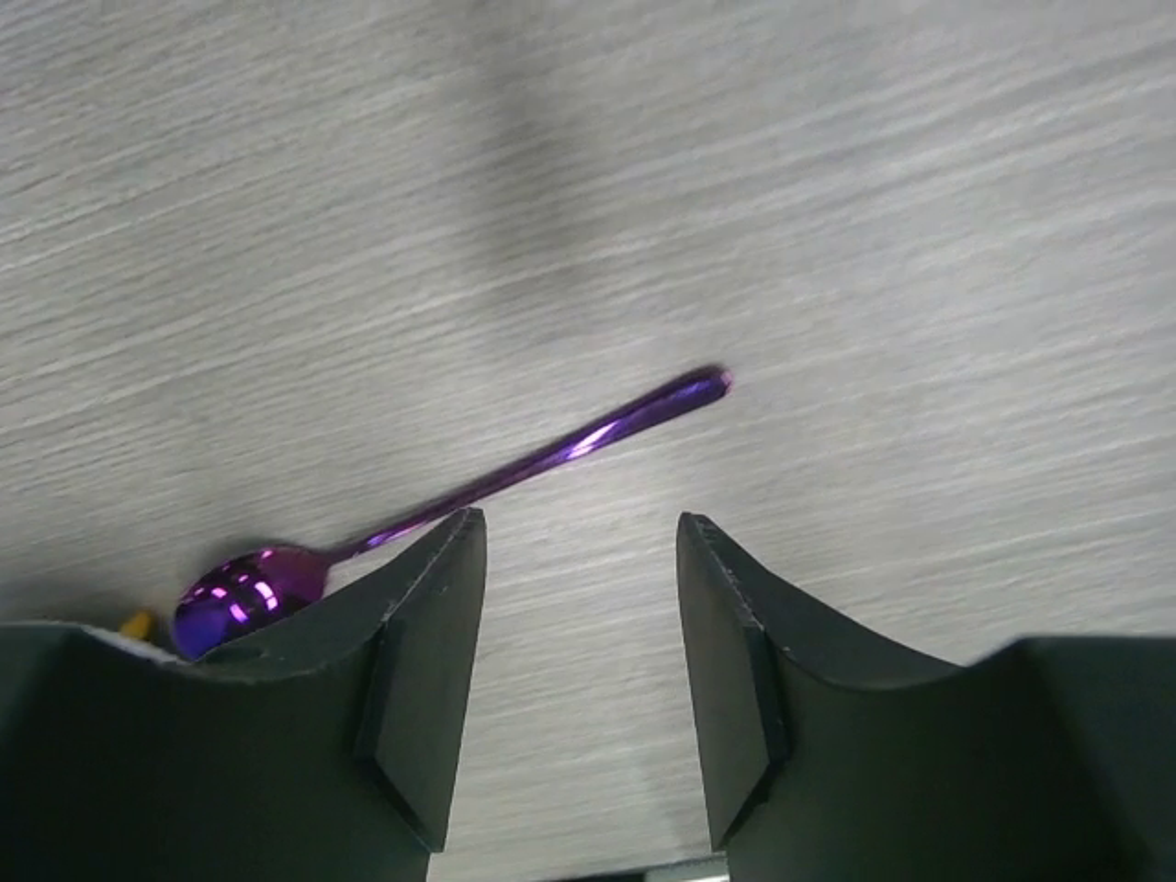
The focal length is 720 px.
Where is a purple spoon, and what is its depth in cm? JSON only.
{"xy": [254, 588], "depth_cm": 23.7}
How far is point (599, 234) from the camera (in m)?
0.202
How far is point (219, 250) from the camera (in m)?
0.206
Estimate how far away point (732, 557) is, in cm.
11.4
